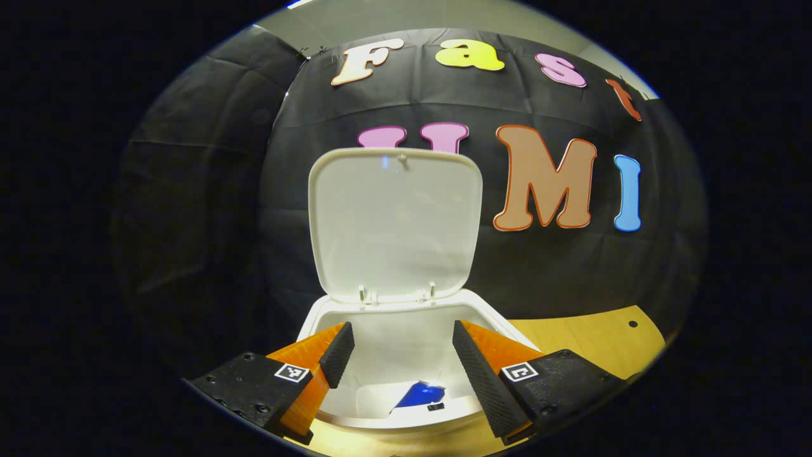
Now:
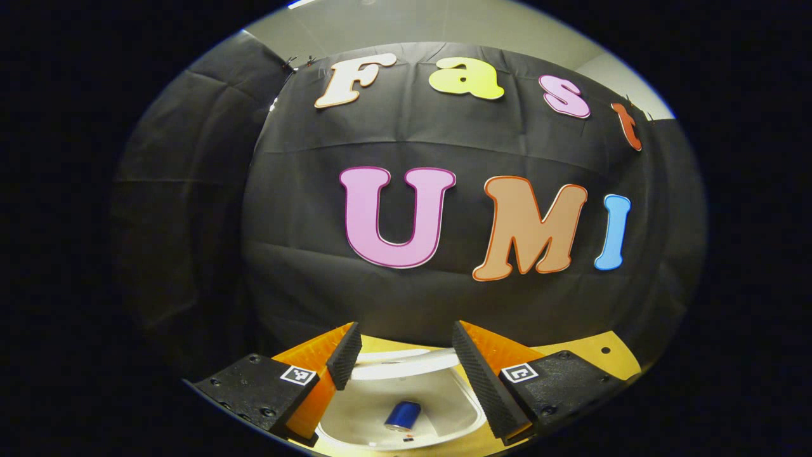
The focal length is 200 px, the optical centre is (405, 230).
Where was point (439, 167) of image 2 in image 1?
[453, 121]
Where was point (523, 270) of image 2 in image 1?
[544, 222]
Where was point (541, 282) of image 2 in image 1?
[564, 239]
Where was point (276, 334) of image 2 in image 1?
[286, 307]
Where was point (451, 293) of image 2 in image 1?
hidden
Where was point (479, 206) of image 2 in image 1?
[493, 156]
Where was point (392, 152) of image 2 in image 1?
[407, 113]
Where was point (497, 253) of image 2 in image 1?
[516, 200]
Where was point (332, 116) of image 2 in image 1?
[348, 90]
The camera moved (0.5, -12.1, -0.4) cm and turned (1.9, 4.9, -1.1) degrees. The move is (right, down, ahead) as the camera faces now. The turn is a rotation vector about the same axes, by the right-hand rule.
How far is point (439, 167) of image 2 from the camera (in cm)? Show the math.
Match in image 1: (453, 121)
Lens distortion: too large to triangulate
Estimated depth ≈ 44.9 cm
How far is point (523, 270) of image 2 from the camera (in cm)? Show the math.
Match in image 1: (544, 222)
Lens distortion: too large to triangulate
Estimated depth ≈ 45.4 cm
